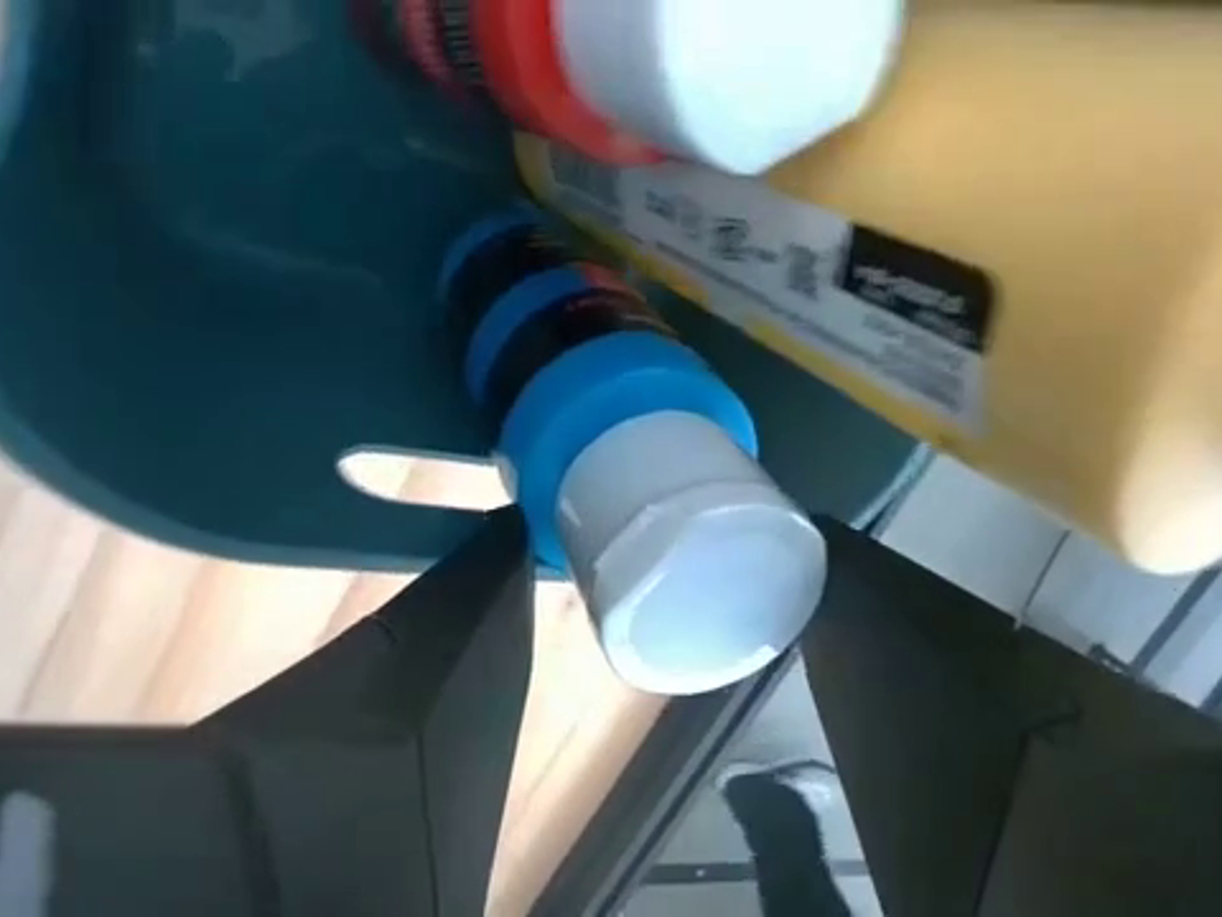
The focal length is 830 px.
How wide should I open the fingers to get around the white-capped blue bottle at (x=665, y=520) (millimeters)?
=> 29 mm.
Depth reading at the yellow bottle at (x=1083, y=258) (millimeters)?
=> 73 mm.
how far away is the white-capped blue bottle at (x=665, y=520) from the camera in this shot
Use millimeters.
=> 83 mm.
